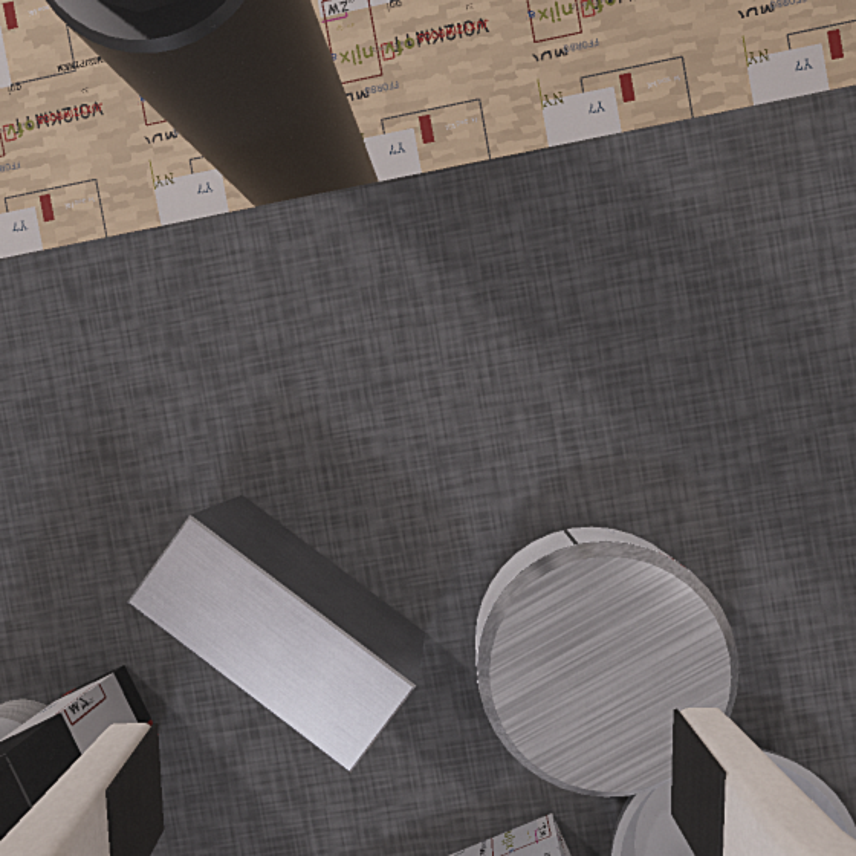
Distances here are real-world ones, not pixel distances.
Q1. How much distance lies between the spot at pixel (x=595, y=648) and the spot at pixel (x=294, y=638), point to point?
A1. 9.6 cm

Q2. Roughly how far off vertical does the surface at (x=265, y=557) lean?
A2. 0 degrees

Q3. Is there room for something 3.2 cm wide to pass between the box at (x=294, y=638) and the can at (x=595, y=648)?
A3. no

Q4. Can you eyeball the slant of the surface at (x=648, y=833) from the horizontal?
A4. 0 degrees

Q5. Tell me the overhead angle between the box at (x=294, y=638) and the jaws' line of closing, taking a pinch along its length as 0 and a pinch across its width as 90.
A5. 37 degrees

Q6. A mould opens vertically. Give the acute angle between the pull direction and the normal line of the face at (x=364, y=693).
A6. 0 degrees

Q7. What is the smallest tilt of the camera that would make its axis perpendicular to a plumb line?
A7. 86 degrees

